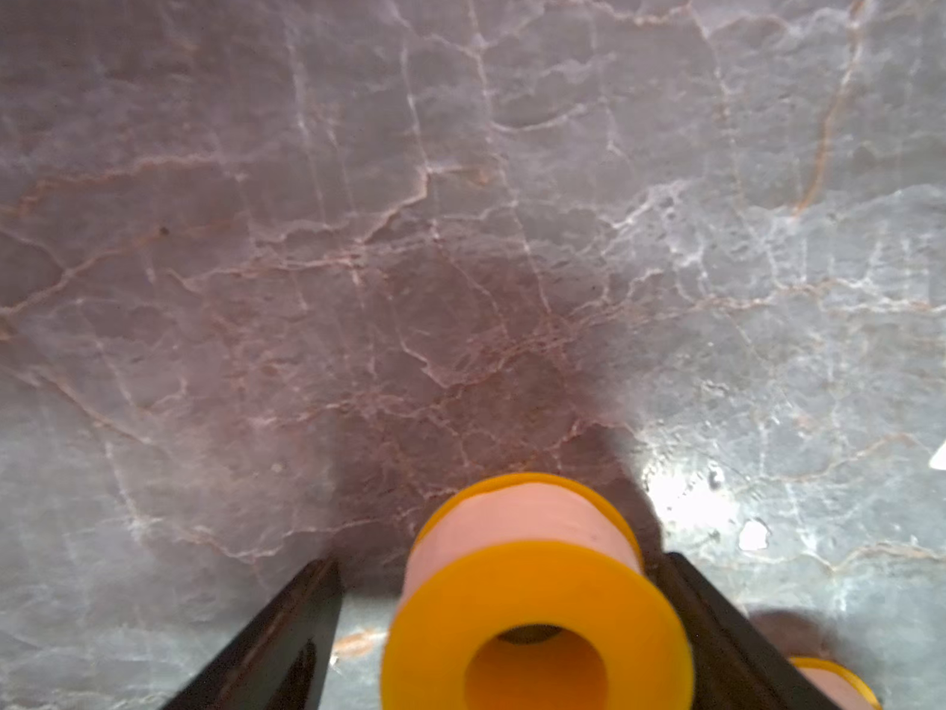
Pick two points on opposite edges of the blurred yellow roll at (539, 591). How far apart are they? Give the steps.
Real span ≈ 4.6 cm
Opposite edges: (402, 591), (661, 591)
Span in the image = 661 - 402 = 259 px
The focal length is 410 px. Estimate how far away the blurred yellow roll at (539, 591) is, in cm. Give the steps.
Depth = focal length · real span / span in the image = 410 · 4.6 / 259 = 7.3 cm
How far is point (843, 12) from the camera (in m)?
0.077
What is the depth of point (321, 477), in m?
0.092
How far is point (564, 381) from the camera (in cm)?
8.9
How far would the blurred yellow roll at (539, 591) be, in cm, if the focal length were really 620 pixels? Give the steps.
Depth = focal length · real span / span in the image = 620 · 4.6 / 259 = 11.0 cm
